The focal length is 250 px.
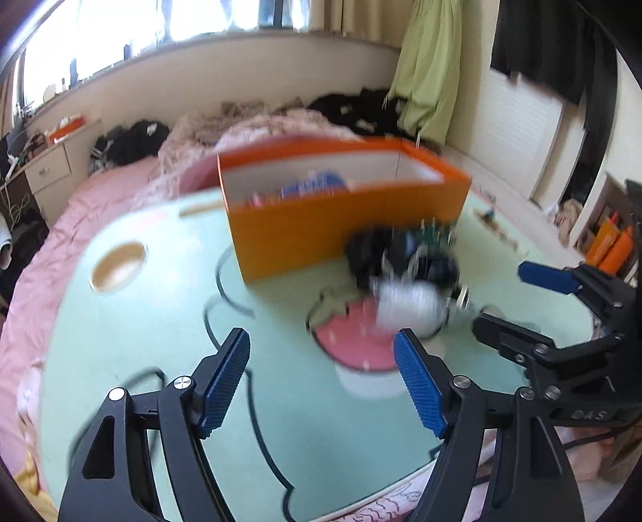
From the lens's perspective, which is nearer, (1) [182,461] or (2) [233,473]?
(1) [182,461]

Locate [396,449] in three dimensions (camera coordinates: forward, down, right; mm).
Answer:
(111, 102, 46)

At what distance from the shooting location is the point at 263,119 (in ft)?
2.11

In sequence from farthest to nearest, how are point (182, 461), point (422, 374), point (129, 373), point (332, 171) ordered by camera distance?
1. point (332, 171)
2. point (129, 373)
3. point (422, 374)
4. point (182, 461)

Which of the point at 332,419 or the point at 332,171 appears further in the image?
the point at 332,171

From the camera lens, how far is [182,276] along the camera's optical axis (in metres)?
0.19

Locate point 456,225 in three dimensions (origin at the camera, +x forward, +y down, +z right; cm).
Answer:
(28.4, -6.2, 18.3)

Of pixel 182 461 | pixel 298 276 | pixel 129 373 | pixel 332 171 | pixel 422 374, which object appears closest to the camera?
pixel 182 461

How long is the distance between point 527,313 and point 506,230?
0.16 m

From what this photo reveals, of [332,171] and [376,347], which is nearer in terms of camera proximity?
[376,347]

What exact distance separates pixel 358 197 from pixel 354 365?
117mm

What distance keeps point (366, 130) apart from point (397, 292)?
1233 mm

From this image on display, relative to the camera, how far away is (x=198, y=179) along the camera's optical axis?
0.33m

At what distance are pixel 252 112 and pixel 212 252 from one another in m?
1.15

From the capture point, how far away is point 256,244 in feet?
0.56

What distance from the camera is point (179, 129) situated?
0.88m

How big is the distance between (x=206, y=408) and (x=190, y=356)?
9.3 centimetres

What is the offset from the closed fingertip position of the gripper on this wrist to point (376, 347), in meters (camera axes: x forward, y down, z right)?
(0.031, 0.017, 0.041)

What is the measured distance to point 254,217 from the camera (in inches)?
6.04

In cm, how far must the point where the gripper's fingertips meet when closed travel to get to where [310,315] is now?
4.7

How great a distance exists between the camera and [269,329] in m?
0.17

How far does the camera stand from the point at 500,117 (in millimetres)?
654

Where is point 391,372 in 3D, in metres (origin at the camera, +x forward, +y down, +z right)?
(0.148, 0.065, 0.049)

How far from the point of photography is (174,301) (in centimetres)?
17.3

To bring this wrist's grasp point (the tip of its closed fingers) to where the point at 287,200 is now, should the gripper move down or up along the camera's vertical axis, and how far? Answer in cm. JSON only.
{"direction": "up", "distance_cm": 8.1}

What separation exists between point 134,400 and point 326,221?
6.35 inches

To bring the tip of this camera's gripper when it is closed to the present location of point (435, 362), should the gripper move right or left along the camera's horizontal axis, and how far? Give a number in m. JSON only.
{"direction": "right", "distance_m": 0.045}
